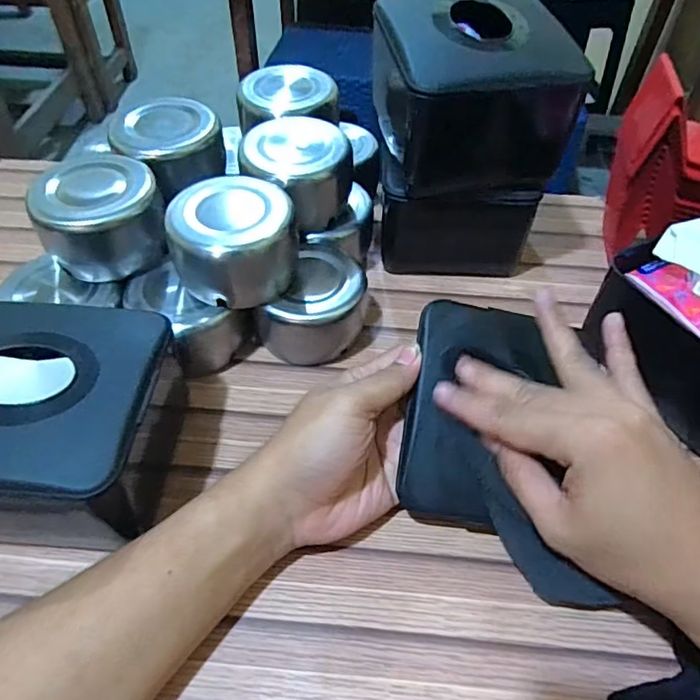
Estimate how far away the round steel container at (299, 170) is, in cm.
42.3
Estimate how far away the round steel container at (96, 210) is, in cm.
38.8
